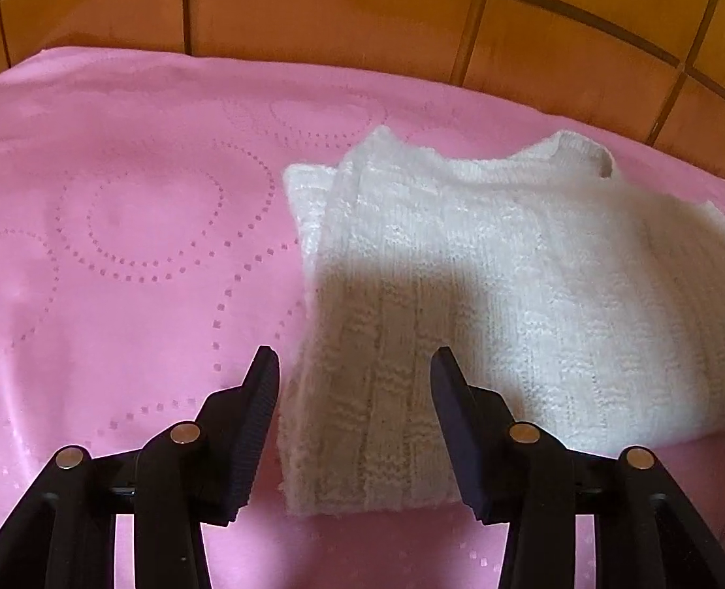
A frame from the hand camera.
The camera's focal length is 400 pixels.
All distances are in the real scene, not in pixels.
Operator: Determine the distance from the spot at pixel [87, 166] to the spot at pixel [259, 226]. Tell me briefly.
Robot: It's about 6.4 in.
Operator: Quick one: how much further out is the spot at pixel [315, 125] than the spot at pixel [675, 400]? Tell me briefly.
Robot: Around 7.4 in, I think.
Operator: What is the distance between the camera and the spot at pixel [48, 149]? Tell me briefly.
Robot: Depth: 10.2 in.
Operator: If I'm looking through this camera, how far away is the spot at pixel [87, 166]? Tell me briefly.
Robot: The spot at pixel [87, 166] sits about 9.9 in away.
Operator: depth of the spot at pixel [259, 226] relative to the spot at pixel [524, 279], how much more
Tell me briefly.
Robot: The spot at pixel [259, 226] is 1.7 in farther back.
Operator: Tell me the distance from the camera to the spot at pixel [264, 552]. Tell me briefly.
Robot: Close to 5.4 in.
